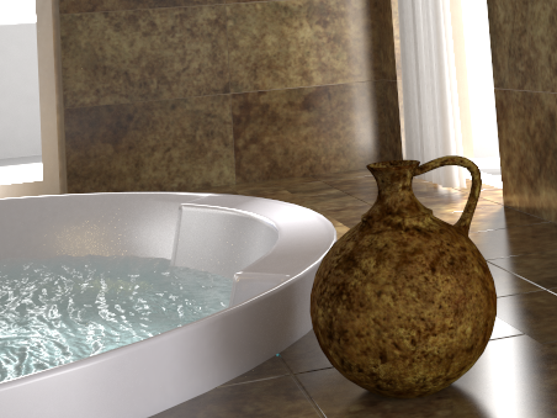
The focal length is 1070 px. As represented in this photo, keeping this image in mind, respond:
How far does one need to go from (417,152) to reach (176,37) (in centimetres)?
108

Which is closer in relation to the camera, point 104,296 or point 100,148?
point 104,296

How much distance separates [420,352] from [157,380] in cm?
33

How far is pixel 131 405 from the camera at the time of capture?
54.2 inches

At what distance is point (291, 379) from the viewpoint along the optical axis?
147 cm

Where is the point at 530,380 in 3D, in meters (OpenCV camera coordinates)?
(0.31, 0.20, 1.37)

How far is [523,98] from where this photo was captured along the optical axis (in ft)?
10.0

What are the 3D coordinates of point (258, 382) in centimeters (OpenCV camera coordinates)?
(-2, 21, 147)

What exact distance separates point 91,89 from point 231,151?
0.59 m

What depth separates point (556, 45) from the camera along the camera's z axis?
2789 mm

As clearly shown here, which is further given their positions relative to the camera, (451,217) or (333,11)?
(333,11)

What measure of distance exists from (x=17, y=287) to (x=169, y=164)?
190 cm

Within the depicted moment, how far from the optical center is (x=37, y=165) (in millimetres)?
6073

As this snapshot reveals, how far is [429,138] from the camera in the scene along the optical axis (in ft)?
12.4

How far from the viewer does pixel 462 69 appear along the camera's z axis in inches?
165

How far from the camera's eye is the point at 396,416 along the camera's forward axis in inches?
51.2

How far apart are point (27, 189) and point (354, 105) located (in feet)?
4.28

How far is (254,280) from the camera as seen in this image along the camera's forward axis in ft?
5.61

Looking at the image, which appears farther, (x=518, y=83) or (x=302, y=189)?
(x=302, y=189)

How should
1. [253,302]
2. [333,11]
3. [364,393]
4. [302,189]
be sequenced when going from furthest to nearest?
[333,11], [302,189], [253,302], [364,393]

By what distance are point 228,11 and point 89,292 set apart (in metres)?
2.16

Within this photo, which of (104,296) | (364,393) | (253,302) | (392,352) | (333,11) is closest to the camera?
(392,352)

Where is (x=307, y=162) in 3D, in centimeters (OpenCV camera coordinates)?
(12, -19, 441)
